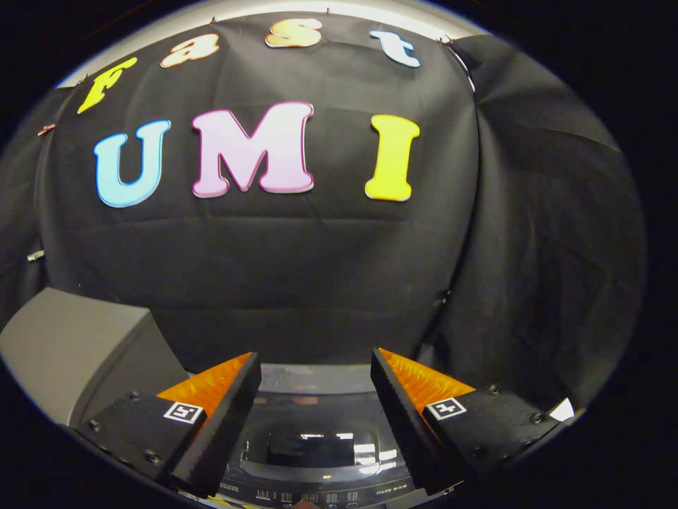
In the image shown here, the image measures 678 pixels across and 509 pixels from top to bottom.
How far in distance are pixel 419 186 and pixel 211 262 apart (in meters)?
0.685

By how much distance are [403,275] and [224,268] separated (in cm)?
57.7

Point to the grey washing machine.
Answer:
(311, 442)

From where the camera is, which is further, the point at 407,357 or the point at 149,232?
the point at 407,357

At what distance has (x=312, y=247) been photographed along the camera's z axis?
26.29 inches

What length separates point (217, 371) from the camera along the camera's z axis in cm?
10.4

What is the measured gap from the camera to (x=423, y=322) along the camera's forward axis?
34.05 inches

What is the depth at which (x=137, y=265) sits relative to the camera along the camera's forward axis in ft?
1.850

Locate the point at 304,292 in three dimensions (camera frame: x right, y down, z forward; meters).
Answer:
(-0.107, 0.137, 0.718)

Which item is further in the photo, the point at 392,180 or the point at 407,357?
the point at 407,357

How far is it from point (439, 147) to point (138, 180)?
0.947 metres

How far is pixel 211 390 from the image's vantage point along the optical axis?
0.082 meters

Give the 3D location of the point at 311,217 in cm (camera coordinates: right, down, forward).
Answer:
(-7.4, -11.9, 63.5)

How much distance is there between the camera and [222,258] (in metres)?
0.628

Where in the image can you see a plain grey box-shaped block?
(70, 346)

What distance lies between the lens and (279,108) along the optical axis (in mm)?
497

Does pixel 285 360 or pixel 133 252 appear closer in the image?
pixel 133 252

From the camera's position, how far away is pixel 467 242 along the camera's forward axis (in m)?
0.746

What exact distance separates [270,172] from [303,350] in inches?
28.63
